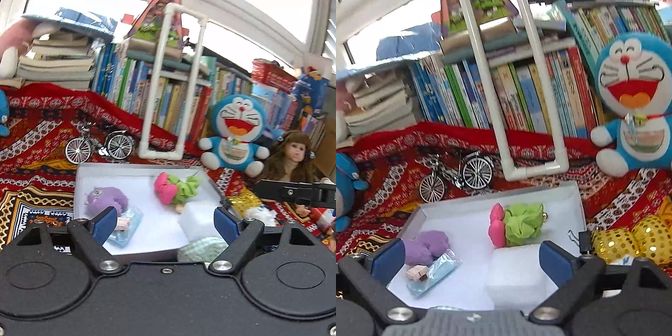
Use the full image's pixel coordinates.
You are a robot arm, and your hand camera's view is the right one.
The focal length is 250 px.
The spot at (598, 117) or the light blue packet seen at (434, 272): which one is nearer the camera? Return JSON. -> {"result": "light blue packet seen at (434, 272)"}
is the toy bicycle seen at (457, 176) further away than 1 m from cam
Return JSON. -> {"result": false}
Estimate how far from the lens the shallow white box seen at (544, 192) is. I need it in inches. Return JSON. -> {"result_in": 16.3}
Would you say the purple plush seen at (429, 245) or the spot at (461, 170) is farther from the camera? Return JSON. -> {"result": "spot at (461, 170)"}
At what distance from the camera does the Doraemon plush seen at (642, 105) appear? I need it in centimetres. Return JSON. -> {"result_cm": 35.1}
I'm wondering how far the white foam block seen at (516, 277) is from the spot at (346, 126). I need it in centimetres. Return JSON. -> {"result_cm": 52.8}
